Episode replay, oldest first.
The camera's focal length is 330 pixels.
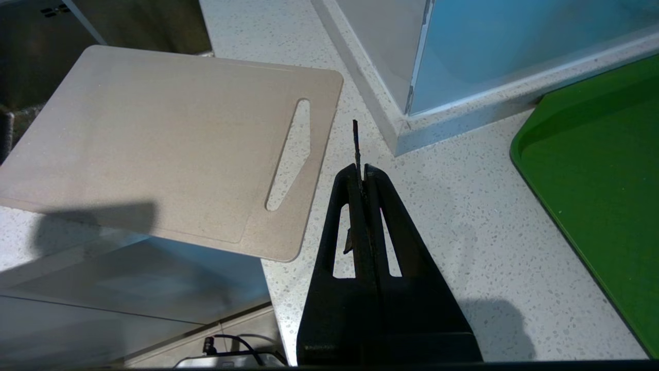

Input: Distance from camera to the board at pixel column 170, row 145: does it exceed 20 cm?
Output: yes
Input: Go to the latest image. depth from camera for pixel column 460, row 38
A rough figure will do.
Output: ~25 cm
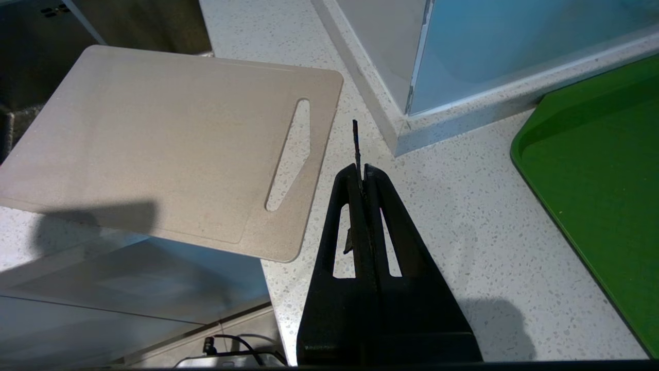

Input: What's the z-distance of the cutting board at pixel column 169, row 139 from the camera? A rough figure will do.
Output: ~39 cm
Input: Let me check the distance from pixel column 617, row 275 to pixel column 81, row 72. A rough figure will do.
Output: ~67 cm
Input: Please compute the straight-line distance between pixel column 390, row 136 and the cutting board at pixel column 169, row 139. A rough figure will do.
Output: ~26 cm
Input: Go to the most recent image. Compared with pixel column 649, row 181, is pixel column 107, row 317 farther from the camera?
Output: yes
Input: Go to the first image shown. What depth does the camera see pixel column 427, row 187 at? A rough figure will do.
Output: ~35 cm
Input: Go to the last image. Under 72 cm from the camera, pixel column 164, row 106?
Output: yes
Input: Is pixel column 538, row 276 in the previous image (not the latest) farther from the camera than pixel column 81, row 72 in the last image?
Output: no
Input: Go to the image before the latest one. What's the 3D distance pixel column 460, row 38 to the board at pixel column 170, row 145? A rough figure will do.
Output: ~32 cm
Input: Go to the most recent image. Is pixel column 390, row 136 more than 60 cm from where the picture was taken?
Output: no
